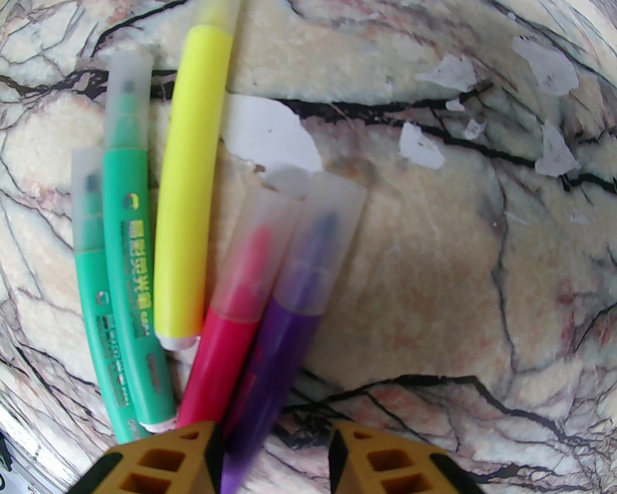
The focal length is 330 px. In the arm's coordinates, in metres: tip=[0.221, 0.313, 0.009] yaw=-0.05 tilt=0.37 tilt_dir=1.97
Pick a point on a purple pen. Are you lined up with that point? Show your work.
Purple pen: at (274, 356)
Where the gripper would land: (285, 410)
Gap right in the image ≈ -0.002 m
Gap up in the image ≈ 0.020 m
Image right, in the arm's axes = (cos(yaw), sin(yaw)) = (cos(-0.05), sin(-0.05)) = (0.999, -0.050)
Image up, in the arm's axes = (-sin(yaw), cos(yaw)) = (0.050, 0.999)
Move = gap right * image right + gap up * image up = -0.002 * (0.999, -0.050) + 0.020 * (0.050, 0.999) = (-0.001, 0.020) m
New position = tip + move = (0.221, 0.313) + (-0.001, 0.020) = (0.220, 0.333) m
Distance to move = sqrt((-0.001)^2 + 0.020^2) = 0.02002 m
Lined up (within 0.02 m)? 0.02002 >= 0.02, so no
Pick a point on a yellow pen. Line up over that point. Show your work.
Yellow pen: at (187, 193)
Where the gripper would land: (285, 410)
Gap right in the image ≈ -0.026 m
Gap up in the image ≈ 0.064 m
Image right, in the arm's axes = (cos(yaw), sin(yaw)) = (cos(-0.05), sin(-0.05)) = (0.999, -0.050)
Image up, in the arm's axes = (-sin(yaw), cos(yaw)) = (0.050, 0.999)
Move = gap right * image right + gap up * image up = -0.026 * (0.999, -0.050) + 0.064 * (0.050, 0.999) = (-0.023, 0.065) m
New position = tip + move = (0.221, 0.313) + (-0.023, 0.065) = (0.198, 0.378) m
Distance to move = sqrt((-0.023)^2 + 0.065^2) = 0.069 m
Lined up before moving (within 0.02 m)? 0.069 >= 0.02, so no
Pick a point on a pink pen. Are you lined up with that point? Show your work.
Pink pen: at (216, 366)
Where the gripper would land: (285, 410)
Gap right in the image ≈ -0.019 m
Gap up in the image ≈ 0.015 m
Image right, in the arm's axes = (cos(yaw), sin(yaw)) = (cos(-0.05), sin(-0.05)) = (0.999, -0.050)
Image up, in the arm's axes = (-sin(yaw), cos(yaw)) = (0.050, 0.999)
Move = gap right * image right + gap up * image up = -0.019 * (0.999, -0.050) + 0.015 * (0.050, 0.999) = (-0.018, 0.016) m
New position = tip + move = (0.221, 0.313) + (-0.018, 0.016) = (0.203, 0.329) m
Distance to move = sqrt((-0.018)^2 + 0.016^2) = 0.024 m
Lined up (within 0.02 m)? 0.024 >= 0.02, so no
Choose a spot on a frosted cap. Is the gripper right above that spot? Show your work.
Frosted cap: at (332, 231)
Where the gripper would land: (285, 410)
Gap right in the image ≈ 0.012 m
Gap up in the image ≈ 0.053 m
Image right, in the arm's axes = (cos(yaw), sin(yaw)) = (cos(-0.05), sin(-0.05)) = (0.999, -0.050)
Image up, in the arm's axes = (-sin(yaw), cos(yaw)) = (0.050, 0.999)
Move = gap right * image right + gap up * image up = 0.012 * (0.999, -0.050) + 0.053 * (0.050, 0.999) = (0.015, 0.052) m
New position = tip + move = (0.221, 0.313) + (0.015, 0.052) = (0.236, 0.365) m
Distance to move = sqrt(0.015^2 + 0.052^2) = 0.054 m
Lined up (within 0.02 m)? 0.054 >= 0.02, so no
